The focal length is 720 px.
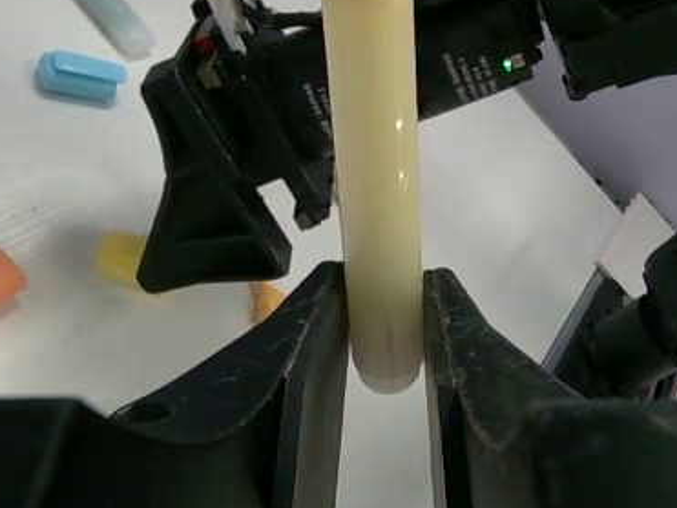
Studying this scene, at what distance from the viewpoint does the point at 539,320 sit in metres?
0.563

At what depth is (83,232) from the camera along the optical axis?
1.249ft

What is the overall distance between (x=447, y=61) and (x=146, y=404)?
225 millimetres

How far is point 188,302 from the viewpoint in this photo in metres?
0.394

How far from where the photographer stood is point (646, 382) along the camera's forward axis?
537 millimetres

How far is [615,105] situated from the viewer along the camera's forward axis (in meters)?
0.759

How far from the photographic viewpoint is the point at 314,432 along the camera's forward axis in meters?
0.073

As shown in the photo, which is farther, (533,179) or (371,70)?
(533,179)

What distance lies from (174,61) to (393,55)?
0.589 ft

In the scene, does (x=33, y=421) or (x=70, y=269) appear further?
(x=70, y=269)

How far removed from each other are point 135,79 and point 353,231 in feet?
1.213

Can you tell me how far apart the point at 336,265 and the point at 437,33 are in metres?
0.157

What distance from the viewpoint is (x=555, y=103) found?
0.795m

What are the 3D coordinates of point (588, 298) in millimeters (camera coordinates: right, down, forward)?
(220, 39, 612)

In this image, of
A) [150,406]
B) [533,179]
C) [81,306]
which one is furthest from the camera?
[533,179]

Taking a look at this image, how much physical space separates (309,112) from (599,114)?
58.0 cm

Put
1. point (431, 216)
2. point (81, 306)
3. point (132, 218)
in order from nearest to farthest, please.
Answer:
point (81, 306)
point (132, 218)
point (431, 216)

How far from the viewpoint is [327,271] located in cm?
13.7

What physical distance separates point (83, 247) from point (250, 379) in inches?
12.24

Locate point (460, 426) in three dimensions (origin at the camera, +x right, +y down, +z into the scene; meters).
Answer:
(0.006, 0.008, 0.034)

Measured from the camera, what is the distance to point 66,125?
409mm

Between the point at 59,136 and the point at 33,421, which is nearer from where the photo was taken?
the point at 33,421

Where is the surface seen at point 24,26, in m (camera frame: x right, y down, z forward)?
(-0.183, -0.133, 0.427)
